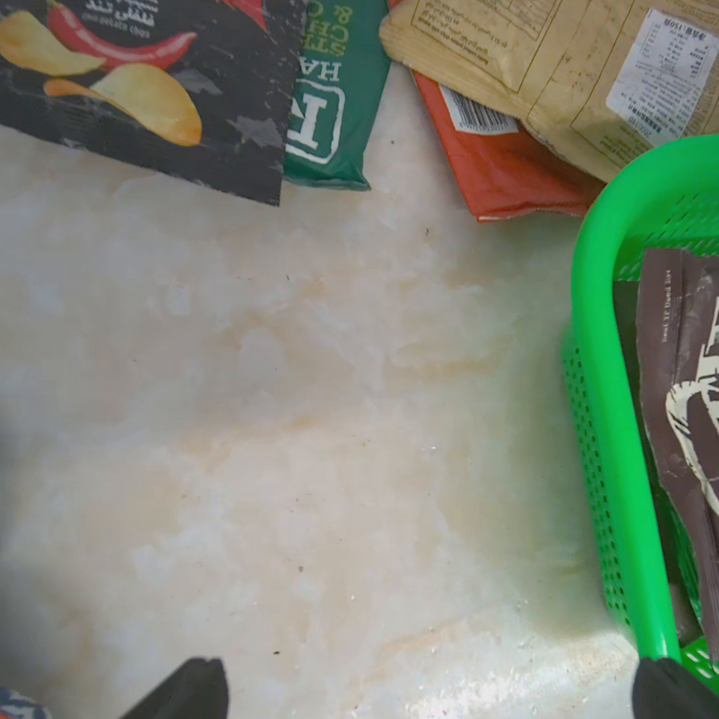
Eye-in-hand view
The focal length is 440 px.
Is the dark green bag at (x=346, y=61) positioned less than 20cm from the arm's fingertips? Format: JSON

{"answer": false}

